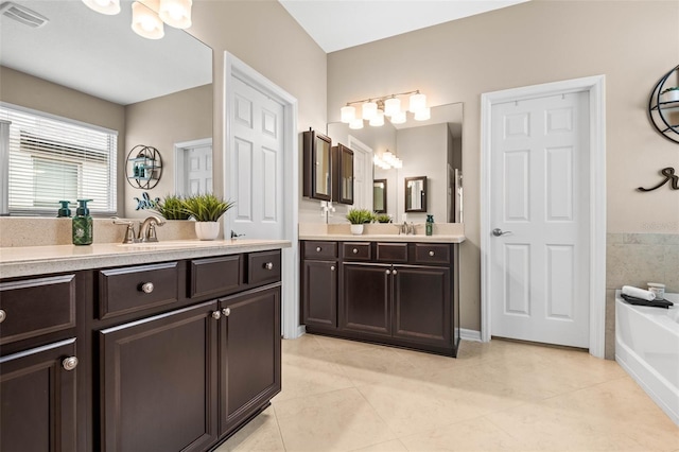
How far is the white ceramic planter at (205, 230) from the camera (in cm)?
180.4
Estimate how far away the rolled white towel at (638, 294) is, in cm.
226.0
